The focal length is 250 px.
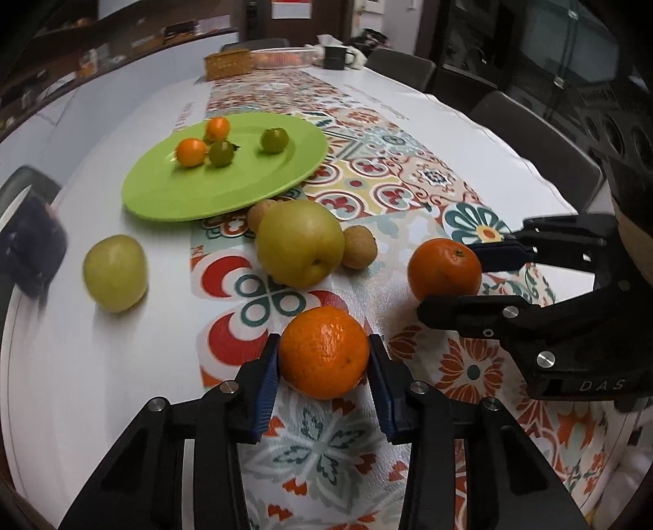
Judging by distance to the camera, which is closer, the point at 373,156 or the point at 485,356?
the point at 485,356

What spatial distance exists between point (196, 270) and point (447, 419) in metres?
0.163

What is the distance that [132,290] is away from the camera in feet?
0.393

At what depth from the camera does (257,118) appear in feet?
0.889

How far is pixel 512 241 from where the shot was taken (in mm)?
112

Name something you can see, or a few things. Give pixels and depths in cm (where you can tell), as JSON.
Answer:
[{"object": "orange", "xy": [324, 352], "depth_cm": 9.2}, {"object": "bare white counter", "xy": [102, 203]}, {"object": "lime-green plate", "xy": [229, 191], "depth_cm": 19.6}, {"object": "large yellow-green pear-like fruit", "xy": [300, 242], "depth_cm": 12.2}, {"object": "green apple", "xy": [115, 272], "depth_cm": 10.8}]

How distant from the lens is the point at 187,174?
214 mm

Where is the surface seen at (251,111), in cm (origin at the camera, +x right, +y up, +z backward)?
(-12.0, 27.6, -33.9)

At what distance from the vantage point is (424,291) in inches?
4.64

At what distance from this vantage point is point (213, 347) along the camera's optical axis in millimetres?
127

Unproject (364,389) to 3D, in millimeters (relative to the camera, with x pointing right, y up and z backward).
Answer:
(21, -58, -120)

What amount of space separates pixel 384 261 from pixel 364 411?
0.324 feet

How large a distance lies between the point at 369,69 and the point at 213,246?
3.364ft

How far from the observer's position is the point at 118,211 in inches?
7.53

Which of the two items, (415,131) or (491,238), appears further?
(415,131)

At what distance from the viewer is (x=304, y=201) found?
134mm

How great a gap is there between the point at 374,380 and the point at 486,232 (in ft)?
0.614

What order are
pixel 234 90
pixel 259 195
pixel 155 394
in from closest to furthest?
1. pixel 155 394
2. pixel 259 195
3. pixel 234 90
